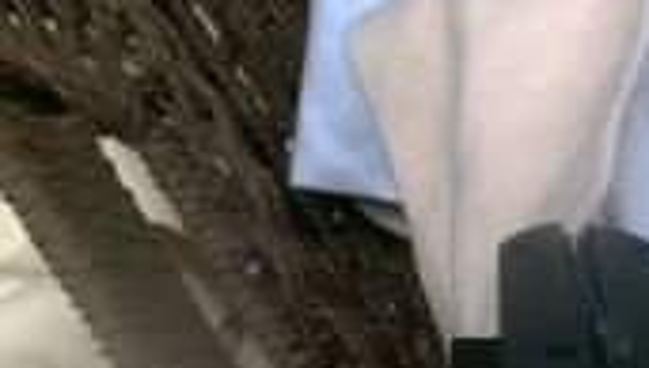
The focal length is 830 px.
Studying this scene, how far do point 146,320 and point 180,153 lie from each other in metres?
0.06

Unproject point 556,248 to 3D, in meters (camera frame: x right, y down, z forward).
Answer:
(0.032, 0.009, 0.112)

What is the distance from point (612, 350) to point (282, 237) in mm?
128

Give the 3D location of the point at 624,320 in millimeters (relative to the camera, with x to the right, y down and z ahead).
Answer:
(32, 15, 83)

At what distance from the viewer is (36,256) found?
0.923 feet

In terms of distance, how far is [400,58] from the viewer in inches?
7.48

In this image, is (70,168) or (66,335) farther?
(66,335)

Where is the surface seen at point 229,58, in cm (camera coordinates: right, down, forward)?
(-2.7, -3.7, 26.2)

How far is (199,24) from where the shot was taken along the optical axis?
0.27 metres

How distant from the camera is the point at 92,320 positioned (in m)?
0.15

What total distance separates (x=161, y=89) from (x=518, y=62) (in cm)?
8.6

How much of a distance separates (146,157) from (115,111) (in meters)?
0.01

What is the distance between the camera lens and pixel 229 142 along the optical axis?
212 mm

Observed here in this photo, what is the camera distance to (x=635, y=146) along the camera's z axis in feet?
0.66

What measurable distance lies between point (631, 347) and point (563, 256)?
0.03 m

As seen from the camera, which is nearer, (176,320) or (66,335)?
(176,320)

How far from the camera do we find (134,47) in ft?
0.70

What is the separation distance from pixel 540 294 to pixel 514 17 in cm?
9.2

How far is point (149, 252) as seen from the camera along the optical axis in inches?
6.49

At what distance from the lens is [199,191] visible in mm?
197
